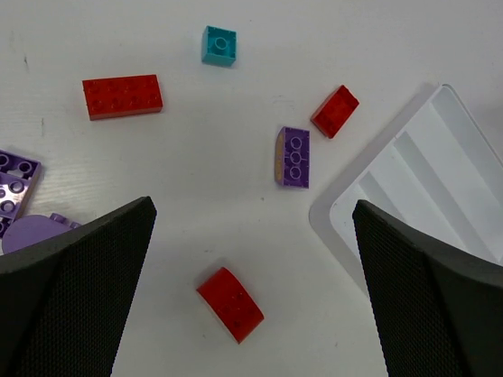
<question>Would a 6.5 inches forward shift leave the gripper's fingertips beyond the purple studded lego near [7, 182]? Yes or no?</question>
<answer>yes</answer>
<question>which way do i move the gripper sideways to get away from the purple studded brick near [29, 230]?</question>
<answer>right</answer>
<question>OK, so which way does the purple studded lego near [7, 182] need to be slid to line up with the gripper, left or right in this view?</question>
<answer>right</answer>
